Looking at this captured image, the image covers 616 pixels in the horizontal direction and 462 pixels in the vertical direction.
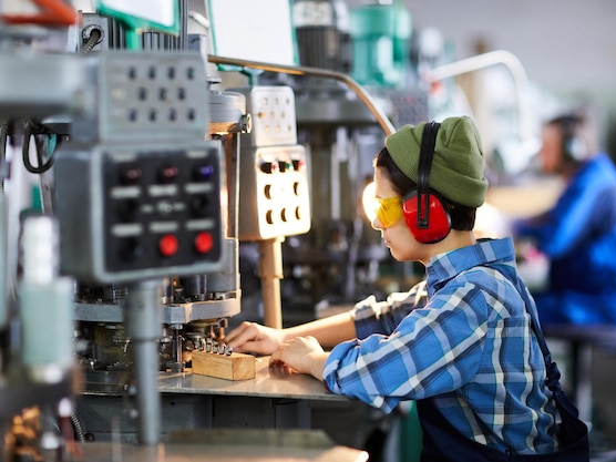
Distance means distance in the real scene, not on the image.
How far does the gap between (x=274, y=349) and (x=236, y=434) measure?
57 centimetres

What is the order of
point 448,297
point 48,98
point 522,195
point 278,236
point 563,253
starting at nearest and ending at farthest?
point 48,98, point 448,297, point 278,236, point 563,253, point 522,195

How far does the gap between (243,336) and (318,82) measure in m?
1.44

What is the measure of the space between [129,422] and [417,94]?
2517 mm

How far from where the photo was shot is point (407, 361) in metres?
1.98

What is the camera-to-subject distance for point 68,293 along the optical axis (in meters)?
1.44

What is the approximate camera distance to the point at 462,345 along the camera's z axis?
2007 mm

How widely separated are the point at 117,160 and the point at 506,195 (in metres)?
6.97

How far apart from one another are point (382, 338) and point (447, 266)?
0.78ft

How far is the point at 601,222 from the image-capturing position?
16.8ft

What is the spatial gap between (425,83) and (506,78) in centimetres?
587

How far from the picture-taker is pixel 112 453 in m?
1.76

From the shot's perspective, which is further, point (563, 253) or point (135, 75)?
point (563, 253)

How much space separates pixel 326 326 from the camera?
8.16ft

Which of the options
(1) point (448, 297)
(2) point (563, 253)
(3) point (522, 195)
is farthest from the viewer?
(3) point (522, 195)

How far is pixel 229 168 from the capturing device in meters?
2.34

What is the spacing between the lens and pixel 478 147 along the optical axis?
217cm

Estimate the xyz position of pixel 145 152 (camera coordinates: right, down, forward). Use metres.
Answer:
(-0.23, -0.11, 1.55)

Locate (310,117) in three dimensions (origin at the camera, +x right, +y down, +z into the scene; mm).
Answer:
(9, -351, 3471)

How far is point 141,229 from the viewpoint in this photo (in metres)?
1.54

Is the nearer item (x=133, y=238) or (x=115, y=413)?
(x=133, y=238)

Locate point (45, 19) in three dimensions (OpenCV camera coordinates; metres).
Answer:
(-0.35, -0.28, 1.51)
